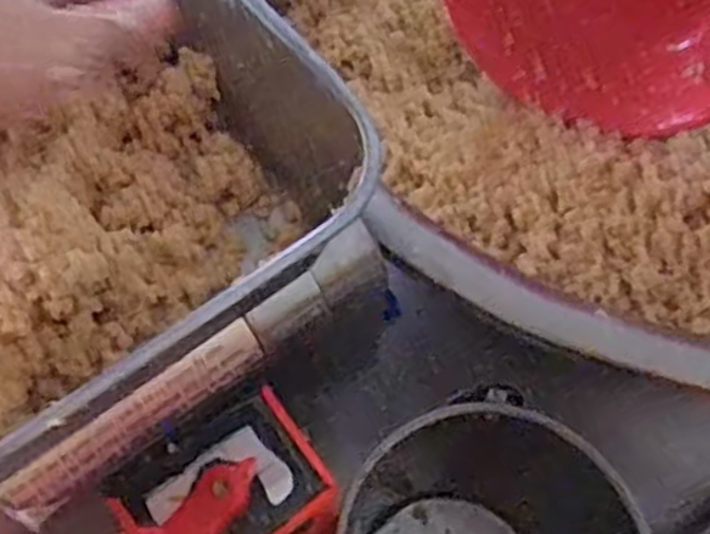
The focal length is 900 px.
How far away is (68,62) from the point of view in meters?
0.286

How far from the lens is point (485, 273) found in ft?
1.347

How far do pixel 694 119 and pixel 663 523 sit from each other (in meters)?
0.203

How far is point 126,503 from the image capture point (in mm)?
355

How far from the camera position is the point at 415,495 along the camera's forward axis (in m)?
0.531

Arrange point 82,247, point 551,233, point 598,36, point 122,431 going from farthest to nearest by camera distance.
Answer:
point 598,36
point 551,233
point 122,431
point 82,247

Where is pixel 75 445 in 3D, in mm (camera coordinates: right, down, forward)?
(-108, 69, 346)

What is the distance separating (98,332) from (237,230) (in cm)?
6.8

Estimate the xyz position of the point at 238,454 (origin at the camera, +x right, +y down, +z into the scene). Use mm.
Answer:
(-48, 76, 368)

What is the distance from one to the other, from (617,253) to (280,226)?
0.584 ft

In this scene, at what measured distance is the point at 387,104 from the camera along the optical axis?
1.812 feet

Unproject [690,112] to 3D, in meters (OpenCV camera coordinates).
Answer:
(0.174, -0.080, 0.471)

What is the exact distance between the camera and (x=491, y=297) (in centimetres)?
40.9

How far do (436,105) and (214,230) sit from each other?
23.6cm

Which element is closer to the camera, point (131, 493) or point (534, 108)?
point (131, 493)

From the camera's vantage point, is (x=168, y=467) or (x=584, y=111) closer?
(x=168, y=467)

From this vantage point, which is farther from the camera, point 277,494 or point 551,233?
point 551,233

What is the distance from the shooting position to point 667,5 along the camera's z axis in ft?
1.566

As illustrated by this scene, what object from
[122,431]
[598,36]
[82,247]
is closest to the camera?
[82,247]

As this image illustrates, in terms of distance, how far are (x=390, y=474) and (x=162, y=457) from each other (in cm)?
19.8

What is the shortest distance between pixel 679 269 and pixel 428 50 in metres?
0.220

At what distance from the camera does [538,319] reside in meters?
0.403

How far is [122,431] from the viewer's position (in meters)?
0.354
